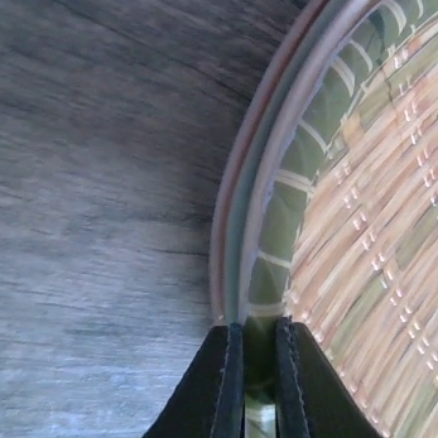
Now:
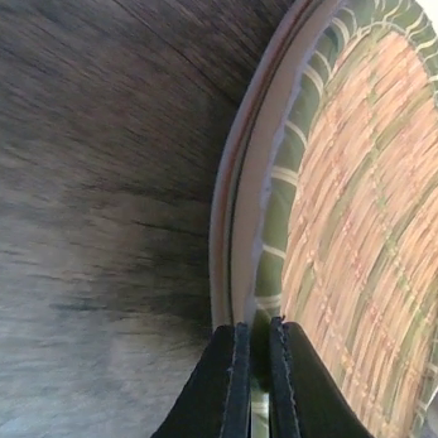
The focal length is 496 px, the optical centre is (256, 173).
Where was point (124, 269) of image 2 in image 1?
[143, 295]
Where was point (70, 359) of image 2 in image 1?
[90, 379]
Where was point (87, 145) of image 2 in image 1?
[86, 177]
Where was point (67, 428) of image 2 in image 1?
out of view
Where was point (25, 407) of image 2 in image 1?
[48, 419]
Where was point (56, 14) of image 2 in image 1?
[34, 51]
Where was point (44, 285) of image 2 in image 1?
[54, 313]
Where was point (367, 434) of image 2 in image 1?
on the gripper
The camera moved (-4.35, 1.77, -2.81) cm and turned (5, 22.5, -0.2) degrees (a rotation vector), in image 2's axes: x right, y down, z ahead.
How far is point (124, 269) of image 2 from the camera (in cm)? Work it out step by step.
Match in image 1: (143, 295)
Lens distortion: small
Corrected for the turn = (143, 295) rotated by (-5, -22.5, 0.2) degrees = (-104, 371)
Disparity in x = -104 - 124 = -228 px
Pixels from centre = -104 - 256 = -360 px
Depth = (focal length * move right - pixels from centre * move ahead) / disparity = (496 * (-4.35) - (-360) * (-2.81)) / (-228) = (-2157.6 - 1011.6) / (-228) = -3169.2 / (-228) = 13.9 cm
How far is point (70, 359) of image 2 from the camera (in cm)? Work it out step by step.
Match in image 1: (90, 379)
Lens distortion: small
Corrected for the turn = (90, 379) rotated by (-5, -22.5, 0.2) degrees = (-194, 495)
Disparity in x = -194 - 70 = -264 px
Pixels from centre = -194 - 256 = -450 px
Depth = (focal length * move right - pixels from centre * move ahead) / disparity = (496 * (-4.35) - (-450) * (-2.81)) / (-264) = (-2157.6 - 1264.5) / (-264) = -3422.1 / (-264) = 13.0 cm
